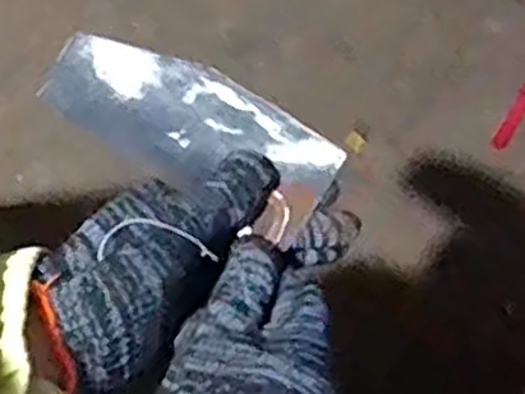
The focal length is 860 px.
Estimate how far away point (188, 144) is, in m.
0.403
